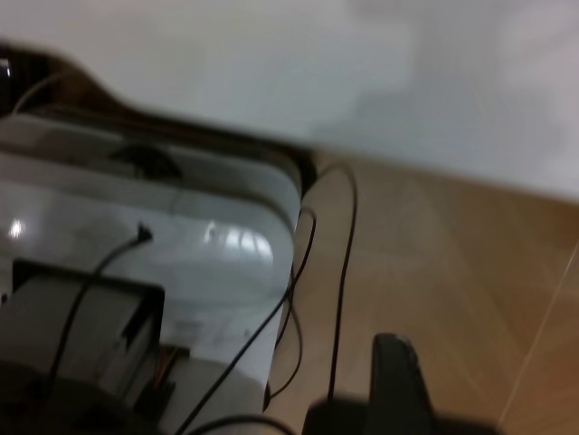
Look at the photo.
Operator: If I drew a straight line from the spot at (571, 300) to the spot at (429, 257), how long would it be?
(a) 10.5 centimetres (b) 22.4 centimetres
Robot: b
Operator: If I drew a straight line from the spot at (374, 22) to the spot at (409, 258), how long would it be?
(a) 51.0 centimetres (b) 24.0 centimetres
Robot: a
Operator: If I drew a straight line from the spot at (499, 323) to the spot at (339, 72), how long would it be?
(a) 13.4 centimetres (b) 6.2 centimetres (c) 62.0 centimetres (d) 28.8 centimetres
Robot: c
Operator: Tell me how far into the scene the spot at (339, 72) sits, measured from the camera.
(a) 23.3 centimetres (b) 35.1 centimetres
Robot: b
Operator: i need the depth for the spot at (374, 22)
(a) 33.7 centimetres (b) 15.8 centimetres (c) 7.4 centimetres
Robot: a
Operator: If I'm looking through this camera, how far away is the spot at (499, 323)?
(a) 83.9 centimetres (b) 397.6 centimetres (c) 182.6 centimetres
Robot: a
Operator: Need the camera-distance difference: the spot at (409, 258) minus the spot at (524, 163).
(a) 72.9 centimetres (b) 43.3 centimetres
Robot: b
